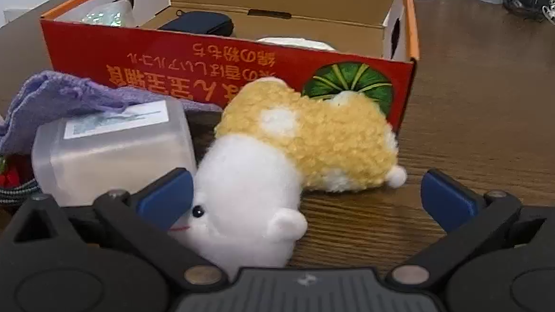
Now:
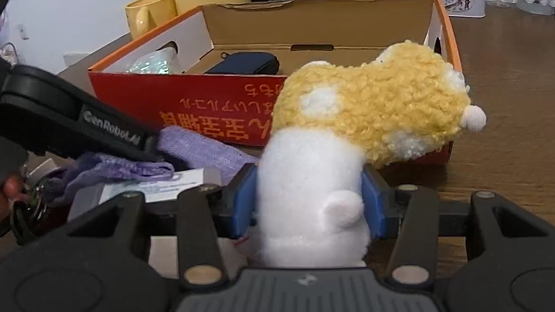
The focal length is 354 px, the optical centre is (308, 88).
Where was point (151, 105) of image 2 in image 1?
[105, 59]
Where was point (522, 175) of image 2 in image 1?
[474, 147]
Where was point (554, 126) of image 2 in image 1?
[502, 106]
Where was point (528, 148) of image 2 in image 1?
[478, 123]
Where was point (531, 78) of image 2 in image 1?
[479, 60]
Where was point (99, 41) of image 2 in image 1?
out of view
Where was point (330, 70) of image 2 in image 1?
moved
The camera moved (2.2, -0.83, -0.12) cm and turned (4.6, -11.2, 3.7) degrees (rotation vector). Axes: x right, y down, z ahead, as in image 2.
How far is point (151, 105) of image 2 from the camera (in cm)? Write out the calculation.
In image 1: (105, 59)
Lens distortion: too large to triangulate
Estimated depth ≈ 28.8 cm
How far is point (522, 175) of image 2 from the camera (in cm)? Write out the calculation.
In image 1: (474, 147)
Lens distortion: too large to triangulate
Estimated depth ≈ 21.7 cm
